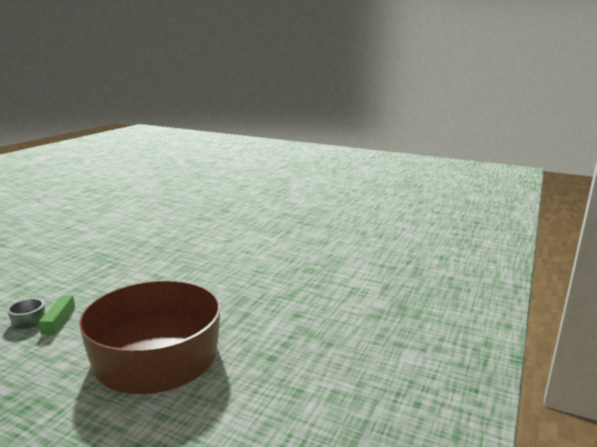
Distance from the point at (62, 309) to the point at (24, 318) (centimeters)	3.2 centimeters
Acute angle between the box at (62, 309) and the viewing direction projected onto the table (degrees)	2°
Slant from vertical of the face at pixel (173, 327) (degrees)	90°
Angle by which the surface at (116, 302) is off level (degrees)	86°
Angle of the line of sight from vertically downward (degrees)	69°
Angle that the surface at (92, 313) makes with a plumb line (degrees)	4°
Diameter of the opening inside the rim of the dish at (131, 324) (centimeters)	11.1 centimeters
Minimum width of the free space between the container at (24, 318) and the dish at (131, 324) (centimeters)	7.5 centimeters
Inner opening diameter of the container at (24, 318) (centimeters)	2.8 centimeters
